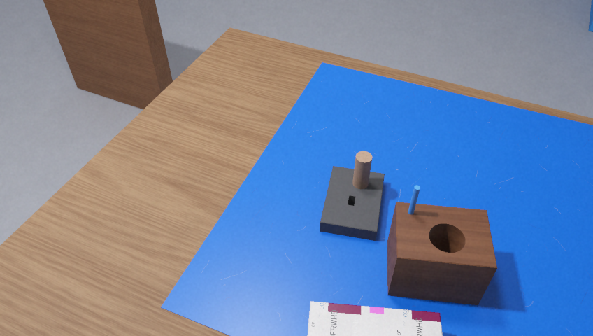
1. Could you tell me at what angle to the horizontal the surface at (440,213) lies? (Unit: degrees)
0°
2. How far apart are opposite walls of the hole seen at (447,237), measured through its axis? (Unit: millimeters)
26 mm
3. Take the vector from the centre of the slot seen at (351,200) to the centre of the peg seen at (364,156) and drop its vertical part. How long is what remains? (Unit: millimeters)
22 mm
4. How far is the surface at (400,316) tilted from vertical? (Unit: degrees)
90°
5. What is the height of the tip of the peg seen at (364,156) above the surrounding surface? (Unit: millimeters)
33 mm
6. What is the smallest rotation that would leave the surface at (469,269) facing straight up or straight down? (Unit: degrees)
90°
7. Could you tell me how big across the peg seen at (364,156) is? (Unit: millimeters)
14 mm
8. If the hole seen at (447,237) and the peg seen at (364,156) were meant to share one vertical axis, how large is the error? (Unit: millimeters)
101 mm
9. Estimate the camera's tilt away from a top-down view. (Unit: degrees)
44°
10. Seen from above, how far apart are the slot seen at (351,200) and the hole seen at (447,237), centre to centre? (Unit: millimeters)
90 mm
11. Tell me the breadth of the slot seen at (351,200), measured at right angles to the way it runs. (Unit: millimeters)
6 mm
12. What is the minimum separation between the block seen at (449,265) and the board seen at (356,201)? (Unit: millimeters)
10 mm
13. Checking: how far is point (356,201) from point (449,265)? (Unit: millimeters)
109 mm
